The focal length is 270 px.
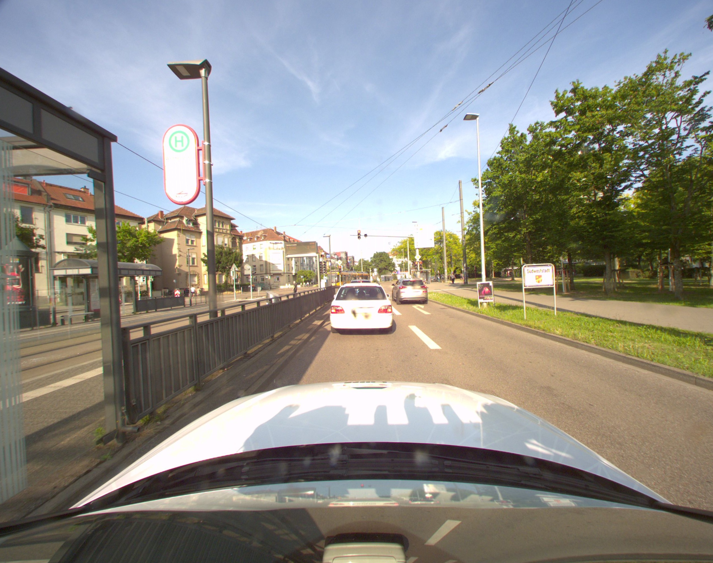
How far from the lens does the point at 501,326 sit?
331 inches

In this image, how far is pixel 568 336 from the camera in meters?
6.22

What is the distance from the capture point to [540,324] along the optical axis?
7191 mm

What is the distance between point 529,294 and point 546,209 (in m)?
6.82

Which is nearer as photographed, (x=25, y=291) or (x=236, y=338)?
(x=25, y=291)

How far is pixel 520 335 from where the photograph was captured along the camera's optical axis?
7030 millimetres

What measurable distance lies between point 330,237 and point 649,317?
53.8ft

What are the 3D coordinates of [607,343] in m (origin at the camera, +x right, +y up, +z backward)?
(4.98, -1.27, -5.40)

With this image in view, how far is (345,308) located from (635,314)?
8599mm

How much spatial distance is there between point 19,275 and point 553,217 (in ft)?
77.8

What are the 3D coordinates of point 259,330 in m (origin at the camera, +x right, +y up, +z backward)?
(-2.08, -1.02, -5.46)

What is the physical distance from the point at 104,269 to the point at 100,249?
17 centimetres

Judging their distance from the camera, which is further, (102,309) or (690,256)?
(690,256)

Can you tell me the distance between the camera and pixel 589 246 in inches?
544

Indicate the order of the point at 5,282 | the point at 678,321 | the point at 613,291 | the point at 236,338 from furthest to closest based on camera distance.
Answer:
the point at 613,291 → the point at 678,321 → the point at 236,338 → the point at 5,282

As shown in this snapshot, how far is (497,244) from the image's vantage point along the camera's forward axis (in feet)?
69.5

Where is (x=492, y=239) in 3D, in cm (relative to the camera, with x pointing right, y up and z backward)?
(1151, 351, -2349)

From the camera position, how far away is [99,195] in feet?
7.40

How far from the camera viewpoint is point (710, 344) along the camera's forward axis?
4744mm

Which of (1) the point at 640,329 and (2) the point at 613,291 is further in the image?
(2) the point at 613,291

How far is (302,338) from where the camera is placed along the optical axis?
257 inches

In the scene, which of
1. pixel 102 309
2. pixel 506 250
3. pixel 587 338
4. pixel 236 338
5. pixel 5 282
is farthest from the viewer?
pixel 506 250

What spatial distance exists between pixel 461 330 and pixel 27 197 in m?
8.32
